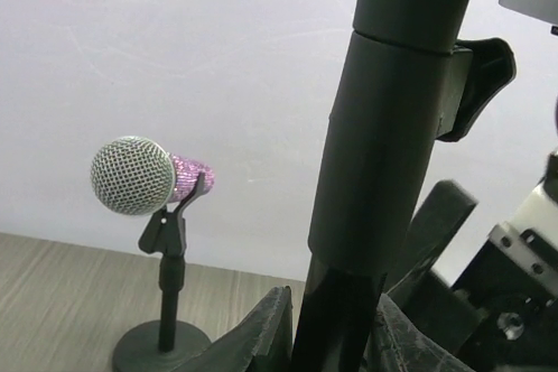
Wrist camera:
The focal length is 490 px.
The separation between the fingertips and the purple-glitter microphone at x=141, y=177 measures 7.7 in.
